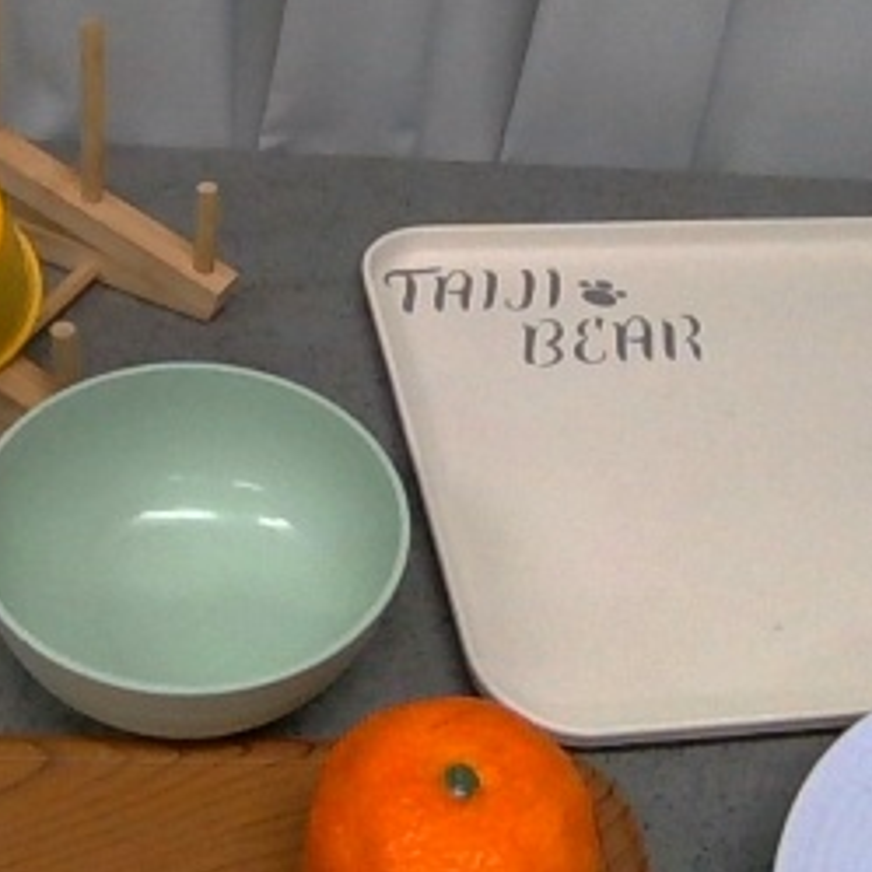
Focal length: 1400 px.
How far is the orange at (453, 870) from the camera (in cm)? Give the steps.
Actual span: about 7.0 cm
Opposite edges: (302, 870), (600, 870)
Apparent span = 600 - 302 = 298 px
Depth = focal length * actual span / apparent span = 1400 * 7.0 / 298 = 32.9 cm
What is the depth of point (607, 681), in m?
0.449
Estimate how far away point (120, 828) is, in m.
0.388
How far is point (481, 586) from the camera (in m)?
0.480
